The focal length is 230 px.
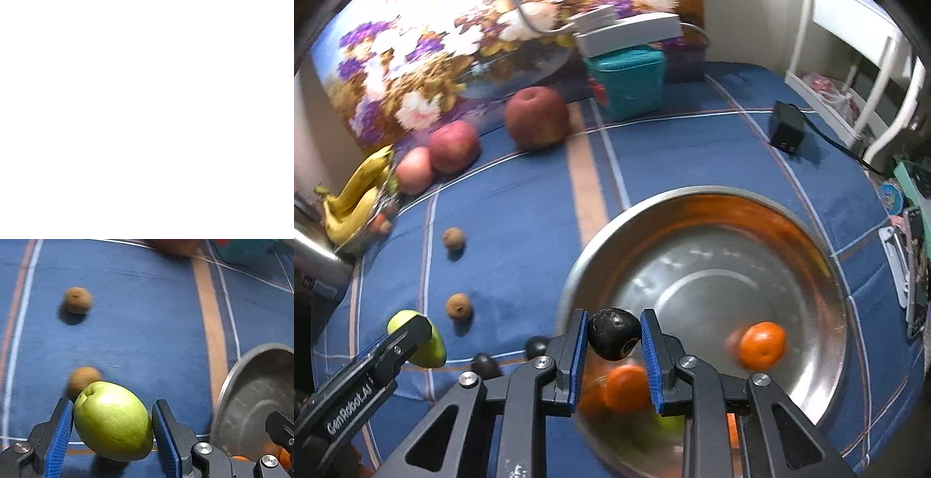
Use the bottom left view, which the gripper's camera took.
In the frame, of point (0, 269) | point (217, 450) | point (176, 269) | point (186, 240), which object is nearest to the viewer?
point (217, 450)

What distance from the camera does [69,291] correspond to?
0.626 ft

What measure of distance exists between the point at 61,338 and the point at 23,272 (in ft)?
0.286

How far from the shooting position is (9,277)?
191mm

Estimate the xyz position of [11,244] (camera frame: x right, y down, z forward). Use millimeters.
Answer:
(-150, -130, 203)

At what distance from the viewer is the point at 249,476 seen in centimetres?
7.2

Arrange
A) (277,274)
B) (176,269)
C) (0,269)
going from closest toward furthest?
1. (0,269)
2. (176,269)
3. (277,274)

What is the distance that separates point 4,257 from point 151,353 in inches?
7.45

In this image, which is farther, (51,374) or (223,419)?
(223,419)

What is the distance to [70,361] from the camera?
0.189m

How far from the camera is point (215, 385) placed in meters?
0.232

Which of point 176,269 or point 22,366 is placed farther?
point 176,269

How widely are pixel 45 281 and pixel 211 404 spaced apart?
209 millimetres

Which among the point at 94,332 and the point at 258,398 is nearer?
the point at 94,332

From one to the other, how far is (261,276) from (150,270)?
213 millimetres

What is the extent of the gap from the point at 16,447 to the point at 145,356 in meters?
0.156

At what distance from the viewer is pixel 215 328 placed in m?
0.256

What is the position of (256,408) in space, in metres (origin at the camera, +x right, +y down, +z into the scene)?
(0.131, 0.059, 0.244)

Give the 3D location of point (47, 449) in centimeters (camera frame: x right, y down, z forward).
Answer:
(-3.5, 3.4, 7.2)

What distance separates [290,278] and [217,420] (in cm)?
37.7

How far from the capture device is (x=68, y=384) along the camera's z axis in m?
0.182

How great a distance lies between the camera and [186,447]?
8.1 centimetres

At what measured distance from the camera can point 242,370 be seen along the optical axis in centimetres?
21.0
